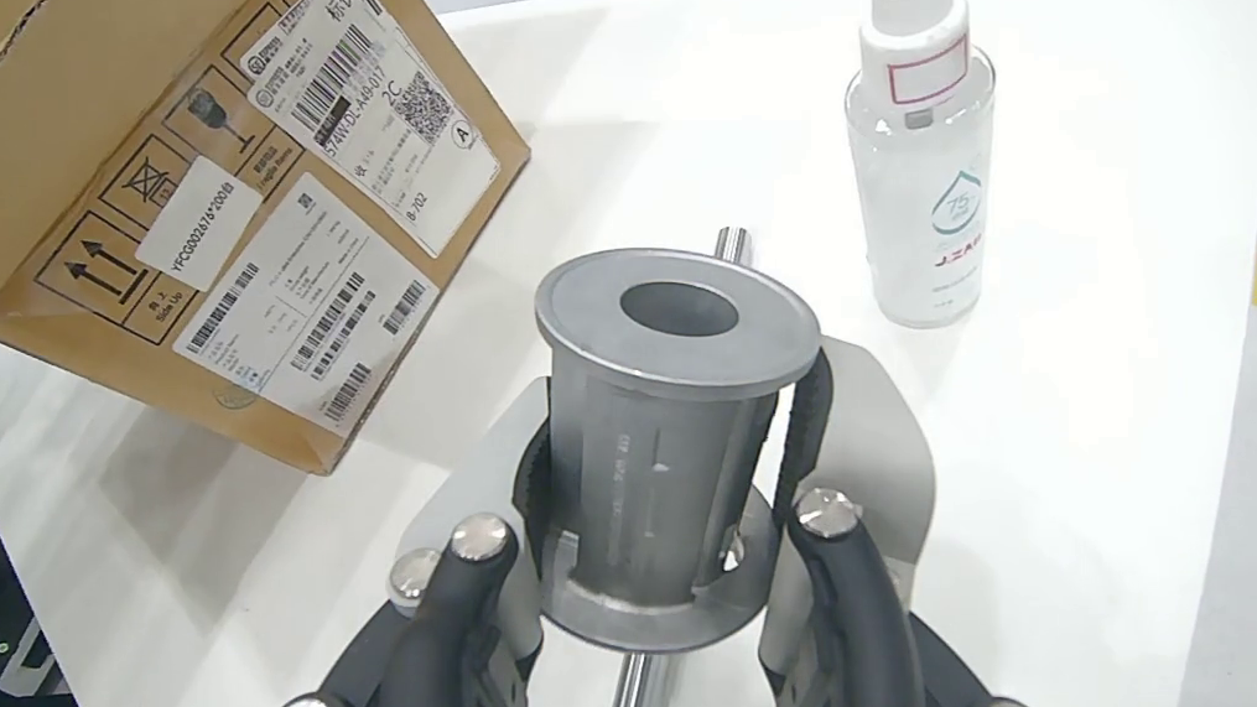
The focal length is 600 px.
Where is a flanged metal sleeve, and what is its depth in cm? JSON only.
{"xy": [666, 433], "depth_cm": 9.1}
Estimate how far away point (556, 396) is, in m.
0.10
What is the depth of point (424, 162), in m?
0.32
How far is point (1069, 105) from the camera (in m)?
0.25
